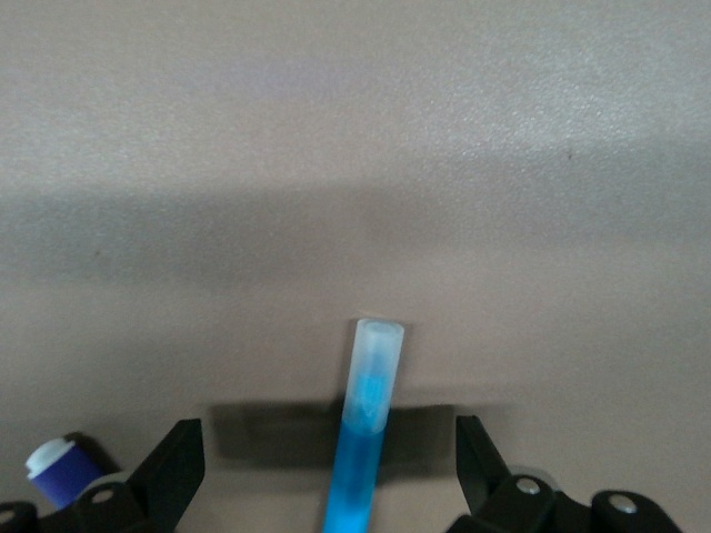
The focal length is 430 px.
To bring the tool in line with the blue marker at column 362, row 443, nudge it right.
